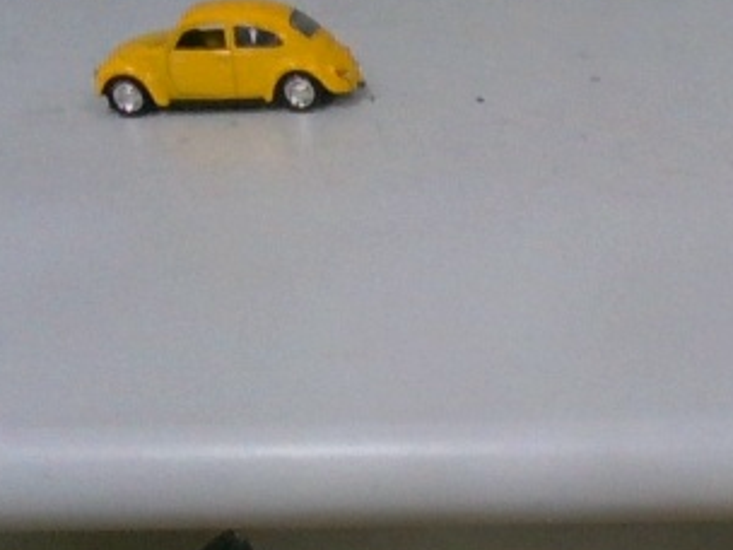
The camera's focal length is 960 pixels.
Would you say the point at (403, 363) or the point at (379, 288) is farther from the camera?
Answer:
point at (379, 288)
Work out whether the point at (174, 6) or the point at (288, 63) is the more distant one.
Answer:
point at (174, 6)
Say whether the point at (389, 307) sits closer to the lens than the point at (710, 88) does. Write 1 for yes and 0 for no.
Answer:
1
What's the camera's distance to the point at (220, 515), in mm? Number only.
Answer:
264
Please give distance of the point at (220, 515) from the point at (174, 6). Use mm. Number only.
Answer:
474
Checking: how far is the point at (379, 288) from the point at (389, 307), in mm? Number only.
Answer:
15
